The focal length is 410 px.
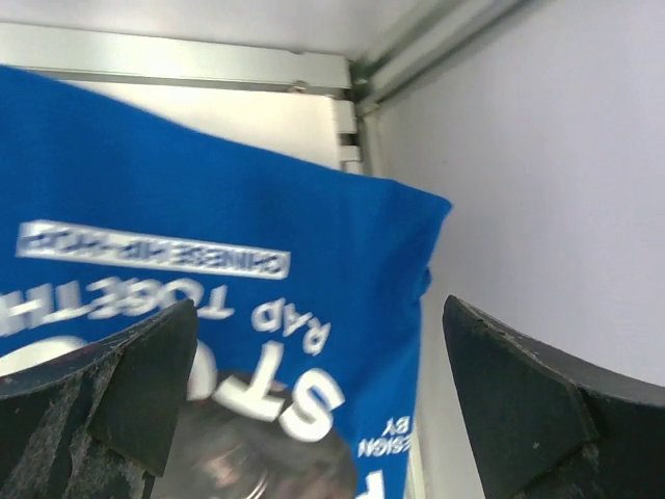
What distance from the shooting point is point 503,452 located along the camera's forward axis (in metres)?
0.101

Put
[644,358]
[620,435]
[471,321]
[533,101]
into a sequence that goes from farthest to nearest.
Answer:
[533,101]
[644,358]
[471,321]
[620,435]

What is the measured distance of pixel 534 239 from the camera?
18.6 cm

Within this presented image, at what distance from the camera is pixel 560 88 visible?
16.8 cm

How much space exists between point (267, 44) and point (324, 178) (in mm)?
93

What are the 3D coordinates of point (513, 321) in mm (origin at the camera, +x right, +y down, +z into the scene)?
(90, 34, 201)

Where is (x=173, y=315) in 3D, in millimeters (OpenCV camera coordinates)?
(-48, 19, 123)

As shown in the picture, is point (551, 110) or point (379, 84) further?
point (379, 84)

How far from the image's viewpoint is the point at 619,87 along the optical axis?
149mm

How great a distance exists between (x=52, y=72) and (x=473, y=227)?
8.32 inches

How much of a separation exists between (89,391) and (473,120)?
0.663ft

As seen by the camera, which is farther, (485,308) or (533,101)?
(485,308)

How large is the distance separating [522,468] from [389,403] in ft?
0.347

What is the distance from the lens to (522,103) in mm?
185

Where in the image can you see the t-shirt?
[208, 229]

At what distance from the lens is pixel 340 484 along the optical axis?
18.6 cm

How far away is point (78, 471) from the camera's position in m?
0.076

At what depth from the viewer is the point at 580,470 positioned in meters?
0.071
